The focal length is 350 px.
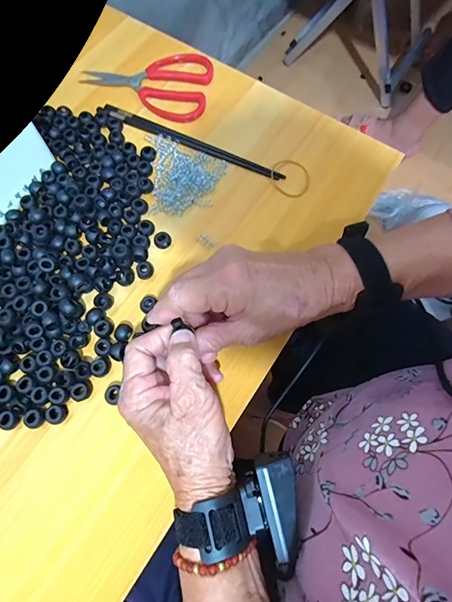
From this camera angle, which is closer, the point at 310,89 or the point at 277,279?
the point at 277,279

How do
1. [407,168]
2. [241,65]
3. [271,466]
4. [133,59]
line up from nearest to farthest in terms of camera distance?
[271,466] → [133,59] → [407,168] → [241,65]

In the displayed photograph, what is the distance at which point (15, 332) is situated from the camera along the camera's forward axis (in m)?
0.333

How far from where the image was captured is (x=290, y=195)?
0.403 metres

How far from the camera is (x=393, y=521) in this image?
20.9 centimetres

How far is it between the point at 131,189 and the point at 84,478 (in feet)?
0.956

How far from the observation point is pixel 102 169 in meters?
0.396

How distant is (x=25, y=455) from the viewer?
309mm

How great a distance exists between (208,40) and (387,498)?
3.644 feet

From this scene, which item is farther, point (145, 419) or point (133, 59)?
point (133, 59)

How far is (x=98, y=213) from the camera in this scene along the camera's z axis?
373mm

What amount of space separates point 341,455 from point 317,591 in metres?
0.090

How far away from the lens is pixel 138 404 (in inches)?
10.21

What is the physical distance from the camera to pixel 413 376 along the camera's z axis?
33.7cm

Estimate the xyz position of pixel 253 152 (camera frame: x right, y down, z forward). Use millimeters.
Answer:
(33, -177, 423)

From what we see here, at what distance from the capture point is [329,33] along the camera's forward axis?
1205 mm

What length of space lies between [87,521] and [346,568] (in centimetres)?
21.5

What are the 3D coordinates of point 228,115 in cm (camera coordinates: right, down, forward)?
(0.3, -23.2, 44.3)

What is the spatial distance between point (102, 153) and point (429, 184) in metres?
1.012

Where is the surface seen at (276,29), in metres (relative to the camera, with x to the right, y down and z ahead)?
(0.175, -0.942, 1.229)

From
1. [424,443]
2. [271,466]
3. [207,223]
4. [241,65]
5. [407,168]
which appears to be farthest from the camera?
[241,65]

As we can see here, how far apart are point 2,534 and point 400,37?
1.616 metres
